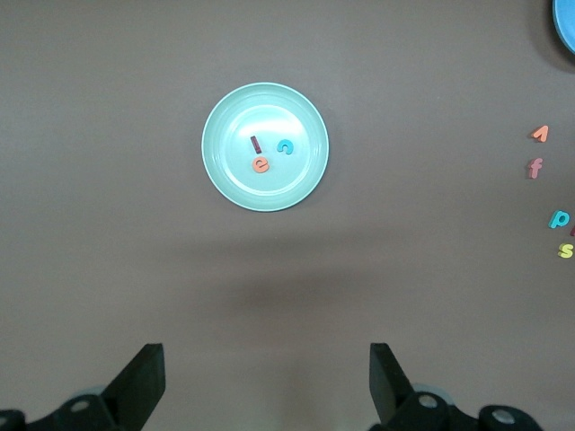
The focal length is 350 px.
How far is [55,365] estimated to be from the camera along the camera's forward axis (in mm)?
623

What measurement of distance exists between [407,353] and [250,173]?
0.425 meters

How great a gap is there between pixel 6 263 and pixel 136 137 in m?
0.317

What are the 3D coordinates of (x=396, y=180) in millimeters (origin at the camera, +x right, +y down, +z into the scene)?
(176, -64, 576)

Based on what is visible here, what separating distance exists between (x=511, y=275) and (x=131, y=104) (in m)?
0.702

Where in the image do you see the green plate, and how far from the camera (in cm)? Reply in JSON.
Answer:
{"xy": [243, 116], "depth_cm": 55.2}

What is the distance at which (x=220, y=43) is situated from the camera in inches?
21.17

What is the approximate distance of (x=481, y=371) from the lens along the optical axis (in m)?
0.635

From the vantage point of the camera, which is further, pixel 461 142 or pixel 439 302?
pixel 439 302

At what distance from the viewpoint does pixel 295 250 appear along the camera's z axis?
593mm

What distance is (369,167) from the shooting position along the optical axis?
572 millimetres

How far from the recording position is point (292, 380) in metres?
0.633

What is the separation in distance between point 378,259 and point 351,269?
49mm

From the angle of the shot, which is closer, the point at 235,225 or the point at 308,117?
the point at 308,117

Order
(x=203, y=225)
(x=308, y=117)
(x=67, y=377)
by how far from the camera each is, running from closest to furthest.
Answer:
1. (x=308, y=117)
2. (x=203, y=225)
3. (x=67, y=377)

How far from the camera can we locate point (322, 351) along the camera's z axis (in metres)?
0.625

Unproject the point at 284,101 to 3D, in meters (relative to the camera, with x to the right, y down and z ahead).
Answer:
(-0.009, -0.184, 0.545)

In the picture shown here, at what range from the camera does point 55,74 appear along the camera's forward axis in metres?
0.542
